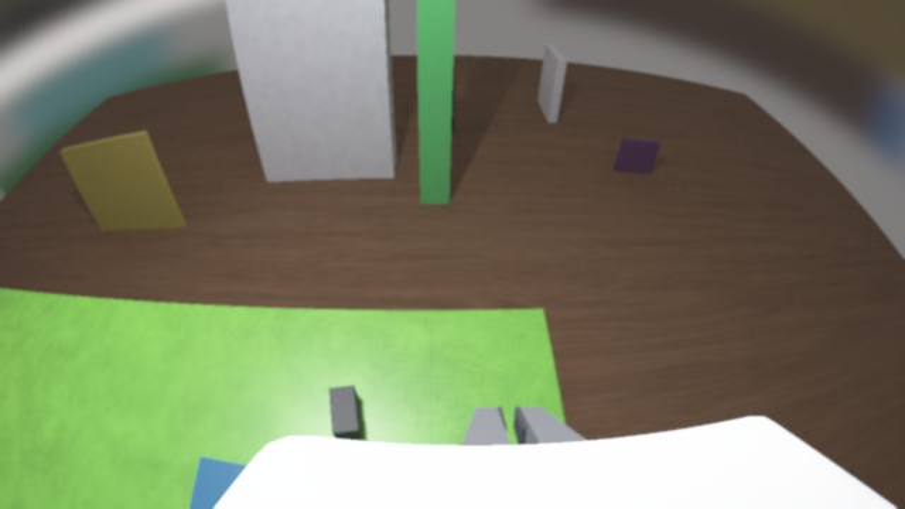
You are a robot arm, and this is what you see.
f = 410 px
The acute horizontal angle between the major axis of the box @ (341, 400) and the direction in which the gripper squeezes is 77 degrees.
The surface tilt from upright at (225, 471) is 90 degrees.
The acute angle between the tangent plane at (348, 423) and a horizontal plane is 1 degree.
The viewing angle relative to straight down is 45 degrees.
